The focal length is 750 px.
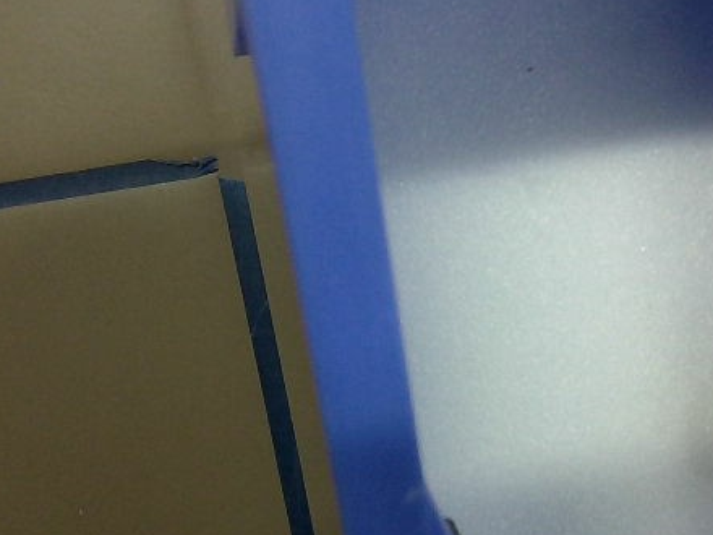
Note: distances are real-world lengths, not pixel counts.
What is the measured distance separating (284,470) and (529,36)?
0.207 m

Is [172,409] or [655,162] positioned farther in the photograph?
[172,409]

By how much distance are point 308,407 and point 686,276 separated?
16.2 centimetres

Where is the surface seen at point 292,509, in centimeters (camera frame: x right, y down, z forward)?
(-2.9, 11.0, 33.5)

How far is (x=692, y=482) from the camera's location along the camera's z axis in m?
0.269

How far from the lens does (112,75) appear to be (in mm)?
299

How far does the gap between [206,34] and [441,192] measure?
4.78 inches

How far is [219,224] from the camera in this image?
1.012 feet

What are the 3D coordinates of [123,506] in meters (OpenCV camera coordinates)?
(-0.104, 0.107, 0.332)

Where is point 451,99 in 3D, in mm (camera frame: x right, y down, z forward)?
(30, -52, 237)

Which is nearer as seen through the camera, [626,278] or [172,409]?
[626,278]

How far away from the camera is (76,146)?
304mm

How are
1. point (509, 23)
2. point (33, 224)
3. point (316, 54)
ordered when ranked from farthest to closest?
point (33, 224), point (509, 23), point (316, 54)

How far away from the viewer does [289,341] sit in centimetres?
31.9

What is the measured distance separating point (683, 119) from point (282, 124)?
0.598 feet

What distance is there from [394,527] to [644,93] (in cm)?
18.0

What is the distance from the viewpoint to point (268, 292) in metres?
0.314

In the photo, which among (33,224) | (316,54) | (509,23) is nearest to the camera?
(316,54)

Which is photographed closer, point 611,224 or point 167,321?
point 611,224

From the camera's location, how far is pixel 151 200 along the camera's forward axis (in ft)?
1.007

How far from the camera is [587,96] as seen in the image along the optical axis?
9.42 inches

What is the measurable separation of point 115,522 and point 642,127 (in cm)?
27.2

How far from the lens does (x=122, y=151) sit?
0.304 m
